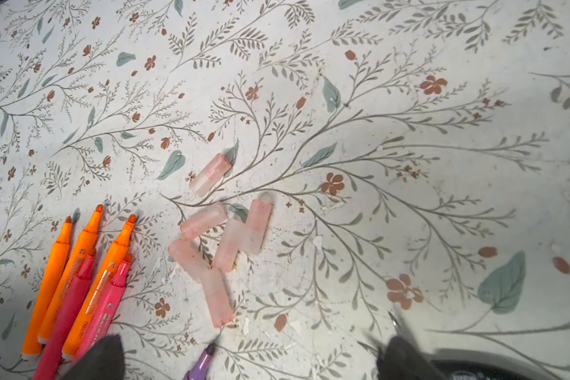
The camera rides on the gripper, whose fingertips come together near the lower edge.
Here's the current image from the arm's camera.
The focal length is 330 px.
**left or right for the slim orange marker pen located at (118, 249)
Reply in plain English.**
Relative to my fingers, the slim orange marker pen located at (118, 249) is on my left.

**Operator question: is the pink pen located at (112, 297) on the right of the gripper? Reply YES or NO.**
NO

